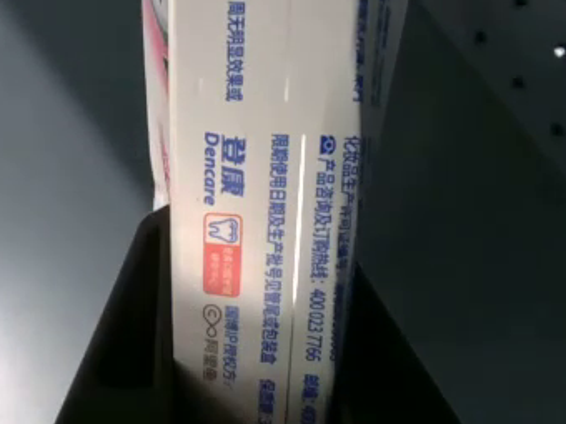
What's the distance to the spot at (463, 330) from the camera position? ~24.5 cm.
Can you see whether the spot at (19, 305) or the spot at (473, 404) is farther from the camera? The spot at (473, 404).
Check whether the spot at (500, 115) lies at a greater depth than the spot at (97, 275). True or false? True.
i need the depth for the spot at (518, 416) ~24.2 cm.
